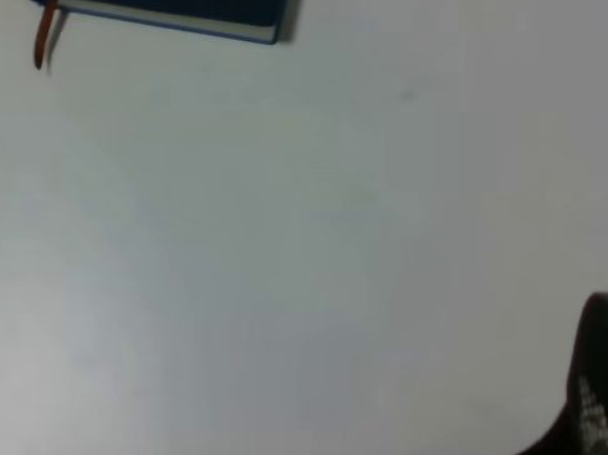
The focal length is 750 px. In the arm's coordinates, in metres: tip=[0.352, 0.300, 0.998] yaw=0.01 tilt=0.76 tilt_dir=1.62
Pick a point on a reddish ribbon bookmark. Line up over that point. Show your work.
Reddish ribbon bookmark: pixel (50, 6)
Going straight down, the gripper lands at: (256, 423)
Gap right in the picture ≈ -0.115 m
Gap up in the picture ≈ 0.232 m
Picture right, in the arm's axes = (cos(yaw), sin(yaw)) = (cos(0.01), sin(0.01)) = (1.000, 0.010)
Picture up, in the arm's axes = (-sin(yaw), cos(yaw)) = (-0.010, 1.000)
Move = gap right × picture right + gap up × picture up = -0.115 × (1.000, 0.010) + 0.232 × (-0.010, 1.000) = (-0.117, 0.231) m
Goal = tip + move = (0.352, 0.300) + (-0.117, 0.231) = (0.235, 0.531) m
Distance to move = √((-0.117)² + 0.231²) = 0.259 m
Lined up before moving (within 0.02 m)? 0.259 ≥ 0.02, so no
